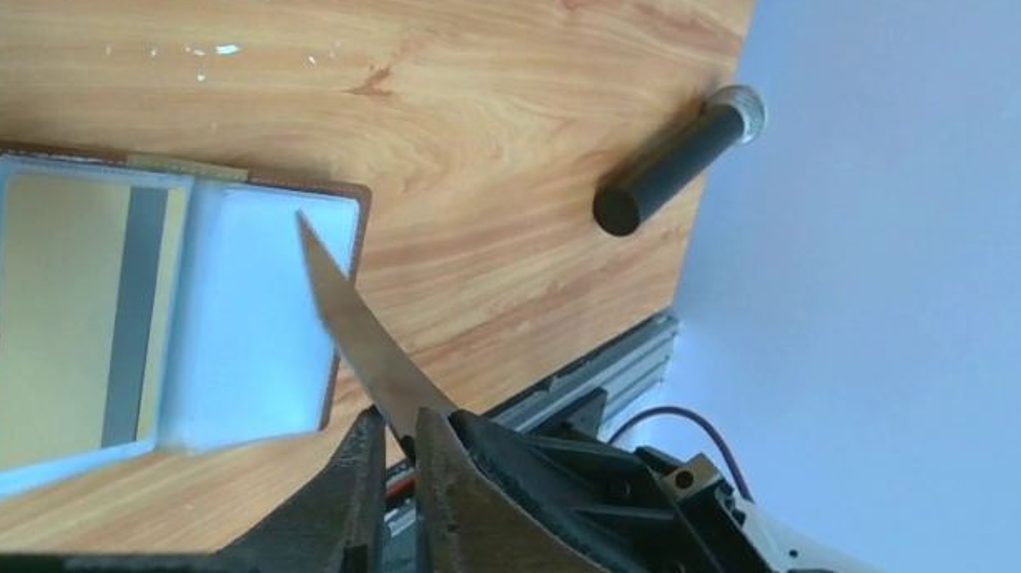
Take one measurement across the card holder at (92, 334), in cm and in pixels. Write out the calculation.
Real size ≈ 10.0 cm
Opposite edges: (78, 473), (107, 152)
Size in pixels = sqrt((107 - 78)^2 + (473 - 152)^2) = 322 px
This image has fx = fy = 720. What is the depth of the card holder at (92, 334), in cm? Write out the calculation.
Depth = focal length * real size / size in pixels = 720 * 10.0 / 322 = 22.4 cm
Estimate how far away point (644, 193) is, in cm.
49.1
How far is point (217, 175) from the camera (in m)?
0.232
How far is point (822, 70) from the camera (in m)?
0.652
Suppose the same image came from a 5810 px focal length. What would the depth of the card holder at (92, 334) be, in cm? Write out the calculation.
Depth = focal length * real size / size in pixels = 5810 * 10.0 / 322 = 180.4 cm
